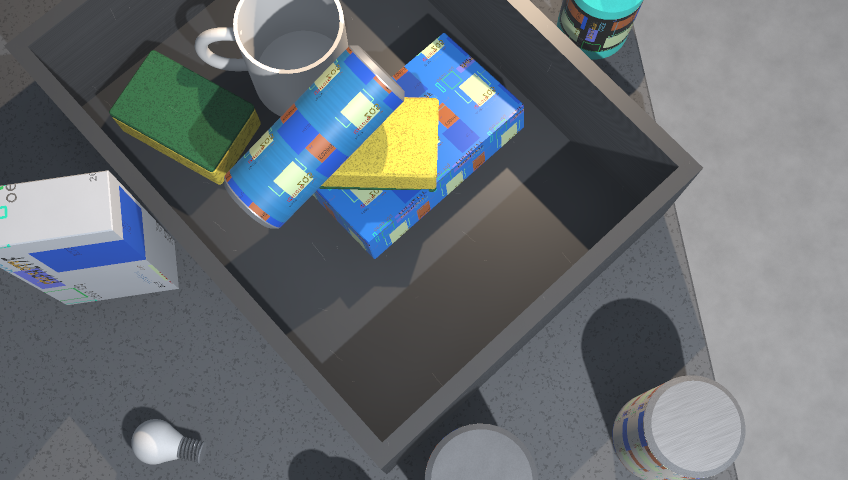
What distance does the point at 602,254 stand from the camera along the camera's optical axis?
694 mm

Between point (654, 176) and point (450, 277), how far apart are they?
0.576ft

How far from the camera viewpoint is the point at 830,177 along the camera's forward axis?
170.2 cm

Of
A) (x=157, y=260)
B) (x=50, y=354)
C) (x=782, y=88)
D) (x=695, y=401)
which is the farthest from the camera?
(x=782, y=88)

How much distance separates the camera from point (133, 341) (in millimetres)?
799

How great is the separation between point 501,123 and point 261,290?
8.97 inches

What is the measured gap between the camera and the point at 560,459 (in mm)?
778

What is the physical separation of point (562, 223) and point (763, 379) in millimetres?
934

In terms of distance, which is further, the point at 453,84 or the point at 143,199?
the point at 453,84

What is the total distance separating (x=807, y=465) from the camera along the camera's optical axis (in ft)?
5.205

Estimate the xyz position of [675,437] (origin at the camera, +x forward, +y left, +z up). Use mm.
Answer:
(662, -162, -127)

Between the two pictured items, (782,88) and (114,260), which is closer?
(114,260)

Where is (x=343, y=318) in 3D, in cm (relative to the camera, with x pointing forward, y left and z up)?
(80.1, 6.3, -6.1)

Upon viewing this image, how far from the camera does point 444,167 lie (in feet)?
2.560

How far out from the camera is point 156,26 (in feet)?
2.734

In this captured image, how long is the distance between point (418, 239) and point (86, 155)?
280mm

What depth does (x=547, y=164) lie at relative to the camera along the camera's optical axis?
0.833 metres

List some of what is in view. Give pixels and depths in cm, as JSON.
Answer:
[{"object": "mug", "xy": [280, 46], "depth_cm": 85.4}, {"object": "sponge", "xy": [185, 116], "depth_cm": 80.1}]
